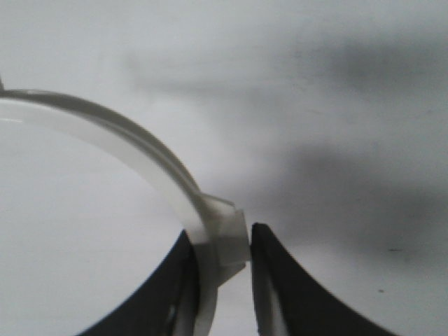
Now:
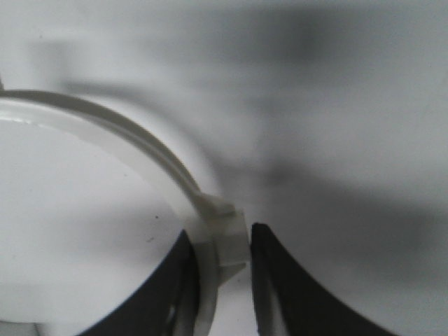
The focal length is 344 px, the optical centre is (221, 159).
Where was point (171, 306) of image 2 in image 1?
on the gripper
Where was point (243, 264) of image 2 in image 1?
on the gripper
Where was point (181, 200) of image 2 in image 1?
moved
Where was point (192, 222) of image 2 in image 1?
moved
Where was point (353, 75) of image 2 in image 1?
[44, 68]
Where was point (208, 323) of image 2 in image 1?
on the gripper
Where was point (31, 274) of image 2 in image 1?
out of view
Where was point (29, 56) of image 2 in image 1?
out of view
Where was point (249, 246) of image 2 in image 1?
on the gripper
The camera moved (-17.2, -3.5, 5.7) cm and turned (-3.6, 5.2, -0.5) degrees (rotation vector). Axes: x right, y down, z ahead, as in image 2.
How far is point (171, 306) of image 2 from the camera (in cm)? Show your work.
Same point in image 1: it moves with the camera, so can't triangulate
Depth by eye ≈ 7.1 cm
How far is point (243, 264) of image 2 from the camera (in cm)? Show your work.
Same point in image 1: it moves with the camera, so can't triangulate
Depth by eye ≈ 8.7 cm
